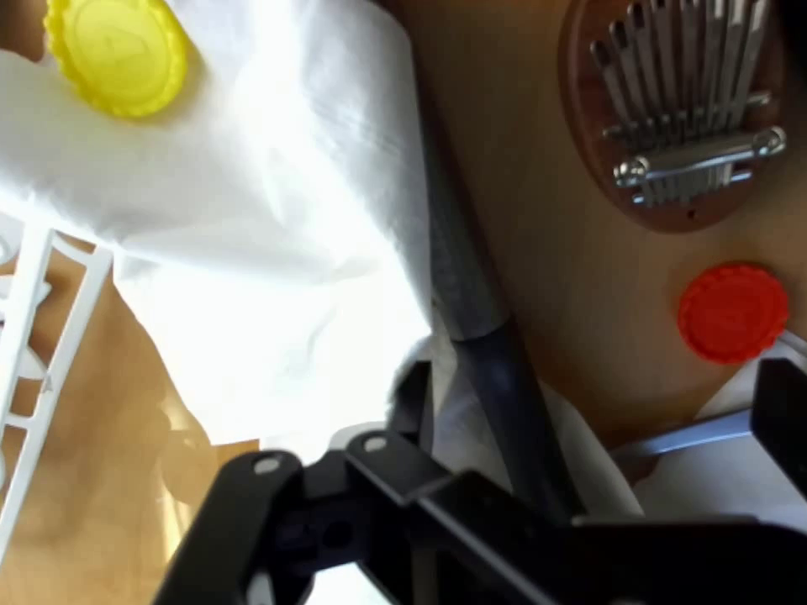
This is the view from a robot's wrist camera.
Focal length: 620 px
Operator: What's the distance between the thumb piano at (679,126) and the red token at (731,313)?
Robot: 6.4 cm
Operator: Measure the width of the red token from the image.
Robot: 3.2 cm
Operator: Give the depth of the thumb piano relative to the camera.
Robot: 14.9 cm
